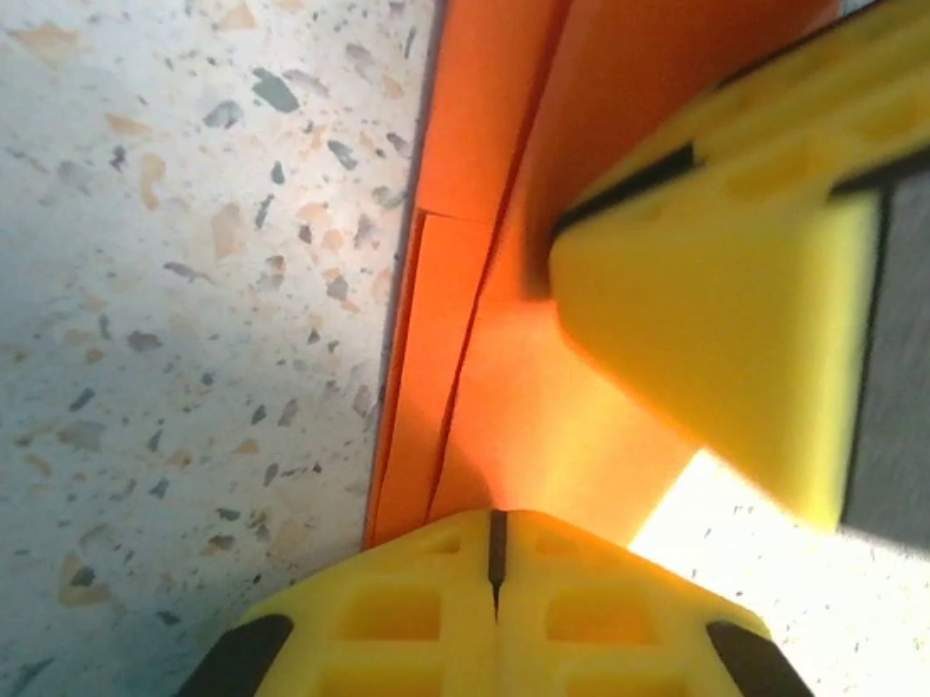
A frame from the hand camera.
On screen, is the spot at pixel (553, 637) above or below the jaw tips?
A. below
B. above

A.

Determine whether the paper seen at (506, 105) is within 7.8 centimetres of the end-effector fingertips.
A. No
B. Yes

B.

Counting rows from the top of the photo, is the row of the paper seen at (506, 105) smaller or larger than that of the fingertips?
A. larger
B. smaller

B.

